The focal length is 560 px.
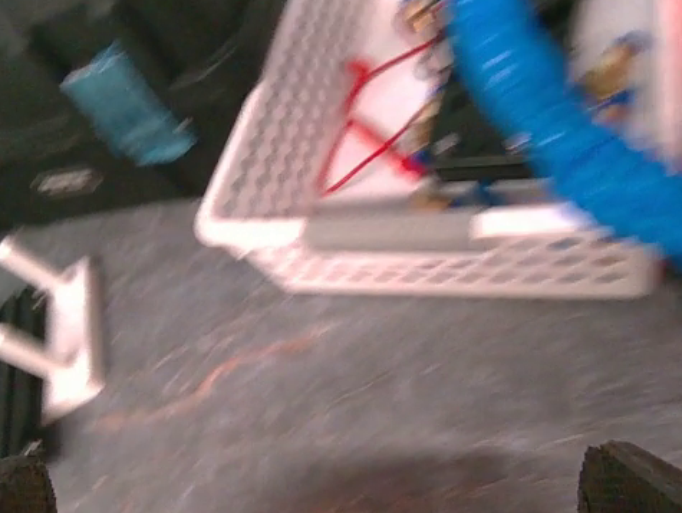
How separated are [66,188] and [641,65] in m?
0.390

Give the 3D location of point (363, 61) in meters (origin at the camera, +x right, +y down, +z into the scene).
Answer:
(0.016, -0.141, 0.413)

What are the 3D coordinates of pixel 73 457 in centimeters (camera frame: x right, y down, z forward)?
(-17.2, 13.0, 34.0)

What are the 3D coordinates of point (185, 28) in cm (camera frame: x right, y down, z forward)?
(-7.9, -11.6, 28.2)

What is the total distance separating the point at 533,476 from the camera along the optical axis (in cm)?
23.3

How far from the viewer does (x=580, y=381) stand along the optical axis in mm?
246

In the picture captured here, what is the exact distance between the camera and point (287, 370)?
1.016 ft

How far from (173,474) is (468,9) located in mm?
277

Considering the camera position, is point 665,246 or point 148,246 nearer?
point 665,246

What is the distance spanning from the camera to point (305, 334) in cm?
31.7

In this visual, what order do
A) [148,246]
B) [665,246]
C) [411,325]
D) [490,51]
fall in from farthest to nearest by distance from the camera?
[148,246], [411,325], [490,51], [665,246]

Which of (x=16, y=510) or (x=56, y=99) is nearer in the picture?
(x=16, y=510)

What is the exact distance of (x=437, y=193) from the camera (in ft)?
1.073

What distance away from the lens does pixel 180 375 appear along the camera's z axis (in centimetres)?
33.9

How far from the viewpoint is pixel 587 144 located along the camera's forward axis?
0.179m

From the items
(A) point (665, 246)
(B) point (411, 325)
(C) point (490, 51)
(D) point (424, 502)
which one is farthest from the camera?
(B) point (411, 325)

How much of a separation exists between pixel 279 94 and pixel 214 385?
0.177 meters

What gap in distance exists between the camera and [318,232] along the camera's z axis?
0.241 meters

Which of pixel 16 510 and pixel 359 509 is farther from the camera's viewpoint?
pixel 359 509

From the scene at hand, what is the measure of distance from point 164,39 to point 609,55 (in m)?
0.238

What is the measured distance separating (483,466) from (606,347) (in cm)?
7.4

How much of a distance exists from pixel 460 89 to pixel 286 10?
118mm

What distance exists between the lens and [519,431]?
24.5cm
